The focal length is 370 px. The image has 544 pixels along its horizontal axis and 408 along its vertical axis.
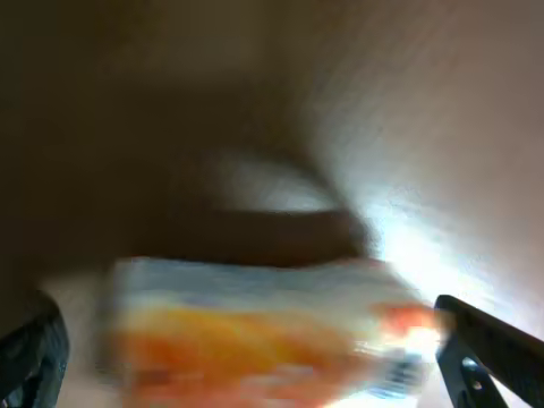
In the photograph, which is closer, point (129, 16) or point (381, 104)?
point (129, 16)

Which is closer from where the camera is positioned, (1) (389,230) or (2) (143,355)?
(2) (143,355)

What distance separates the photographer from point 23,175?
3.01 inches

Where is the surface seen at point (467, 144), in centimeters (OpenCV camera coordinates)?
(5.4, -1.7, 10.7)

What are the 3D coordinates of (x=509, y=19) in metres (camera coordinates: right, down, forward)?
(0.058, -0.046, 0.096)

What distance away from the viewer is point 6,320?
0.087 metres

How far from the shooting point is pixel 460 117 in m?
0.103

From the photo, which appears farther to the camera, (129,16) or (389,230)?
(389,230)

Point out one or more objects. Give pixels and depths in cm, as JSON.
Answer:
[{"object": "blurred orange-and-white packet", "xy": [252, 330], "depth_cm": 8.2}]

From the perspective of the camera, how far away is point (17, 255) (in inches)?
3.24

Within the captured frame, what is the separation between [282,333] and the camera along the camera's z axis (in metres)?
0.084

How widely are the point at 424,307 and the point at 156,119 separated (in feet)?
0.259

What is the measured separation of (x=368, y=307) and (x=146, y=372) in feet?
0.176

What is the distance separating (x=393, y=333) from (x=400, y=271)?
0.101ft

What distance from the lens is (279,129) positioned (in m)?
0.090

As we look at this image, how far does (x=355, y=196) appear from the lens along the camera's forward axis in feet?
0.339

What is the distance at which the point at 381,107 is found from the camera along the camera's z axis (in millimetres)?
96
